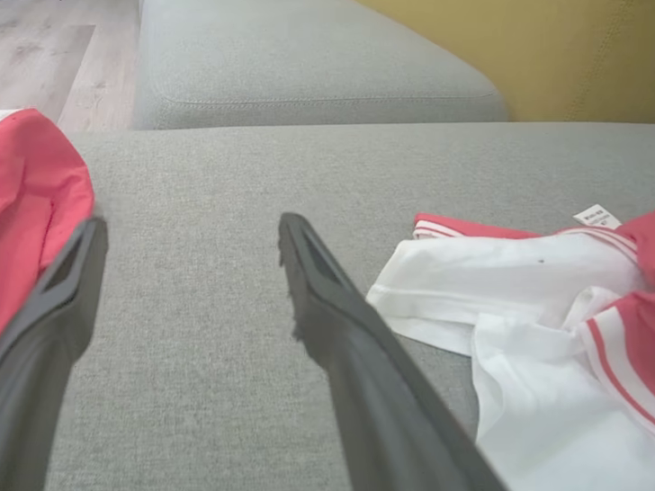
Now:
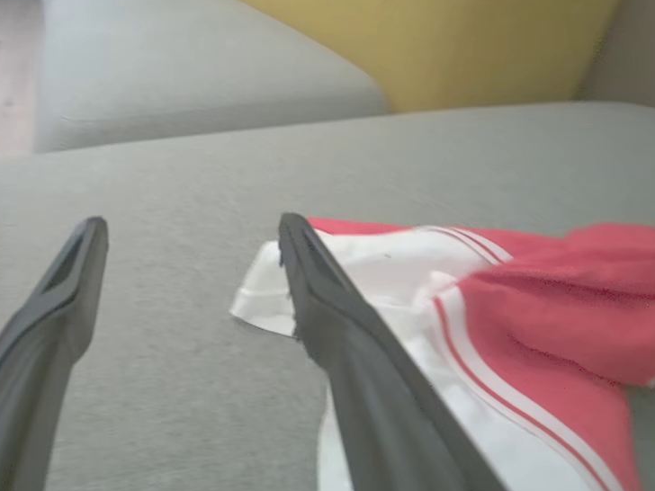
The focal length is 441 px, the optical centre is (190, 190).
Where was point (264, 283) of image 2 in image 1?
[399, 281]
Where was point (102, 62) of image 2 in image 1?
[206, 47]
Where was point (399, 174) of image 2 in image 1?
[539, 183]
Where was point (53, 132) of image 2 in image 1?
[156, 112]
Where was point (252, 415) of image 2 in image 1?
hidden
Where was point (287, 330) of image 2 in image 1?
[424, 329]
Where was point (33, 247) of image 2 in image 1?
[154, 216]
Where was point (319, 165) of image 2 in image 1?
[447, 166]
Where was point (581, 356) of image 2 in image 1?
out of view
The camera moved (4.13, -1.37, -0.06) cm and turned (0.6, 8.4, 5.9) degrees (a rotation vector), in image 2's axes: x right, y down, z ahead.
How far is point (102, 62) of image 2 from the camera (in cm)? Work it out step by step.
In image 1: (206, 47)
Lens distortion: small
With the camera's turn undone = (206, 47) rotated by (-0.6, -8.4, -5.9) degrees = (127, 53)
Parallax in x = 127 - 102 = 25 px
Pixels from centre = 127 - 190 = -63 px
Depth = (focal length * move right - pixels from centre * move ahead) / parallax = (441 * 4.13 - (-63) * (-0.06)) / 25 = (1821.33 - 3.78) / 25 = 1817.55 / 25 = 72.7 cm
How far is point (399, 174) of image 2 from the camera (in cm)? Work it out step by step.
In image 1: (539, 183)
Lens distortion: too large to triangulate
Depth by eye ~ 38.0 cm
